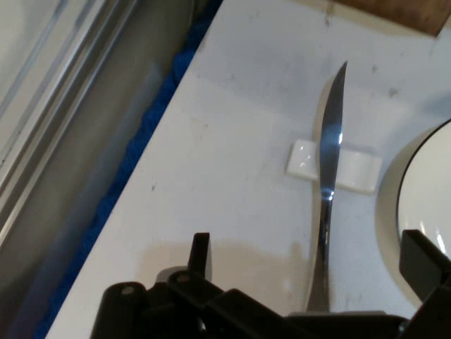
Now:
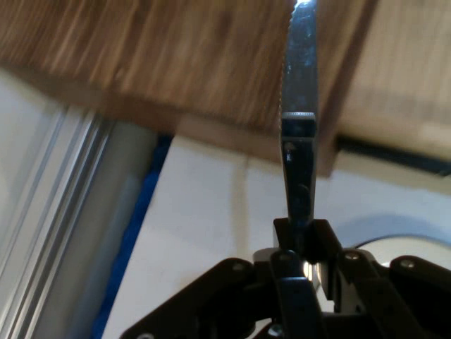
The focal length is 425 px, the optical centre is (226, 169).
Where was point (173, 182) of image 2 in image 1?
[233, 23]
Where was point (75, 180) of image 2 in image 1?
[109, 12]
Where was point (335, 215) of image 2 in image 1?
[438, 80]
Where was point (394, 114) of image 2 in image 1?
out of view
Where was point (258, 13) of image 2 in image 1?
out of view
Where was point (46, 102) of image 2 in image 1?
out of view
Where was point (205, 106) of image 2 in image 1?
out of view
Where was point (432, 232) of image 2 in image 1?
out of view
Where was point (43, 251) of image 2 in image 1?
[61, 87]
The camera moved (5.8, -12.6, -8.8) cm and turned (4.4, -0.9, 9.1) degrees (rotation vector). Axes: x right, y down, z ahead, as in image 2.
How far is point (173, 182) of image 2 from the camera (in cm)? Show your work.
Match in image 1: (233, 23)
Lens distortion: small
Corrected for the turn = (233, 23) rotated by (-4.4, 0.9, -9.1) degrees = (219, 59)
Parallax in y = 59 - 182 = -123 px
Pixels from centre = 59 - 169 = -110 px
Depth = (focal length * move down - pixels from centre * move ahead) / parallax = (425 * (-12.6) - (-110) * (-8.8)) / (-123) = (-5355 - 968) / (-123) = -6323 / (-123) = 51.4 cm
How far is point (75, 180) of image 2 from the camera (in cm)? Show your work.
Match in image 1: (109, 12)
Lens distortion: small
Corrected for the turn = (109, 12) rotated by (-4.4, 0.9, -9.1) degrees = (99, 68)
Parallax in y = 68 - 180 = -112 px
Pixels from centre = 68 - 169 = -101 px
Depth = (focal length * move down - pixels from centre * move ahead) / parallax = (425 * (-12.6) - (-101) * (-8.8)) / (-112) = (-5355 - 888.8) / (-112) = -6243.8 / (-112) = 55.7 cm
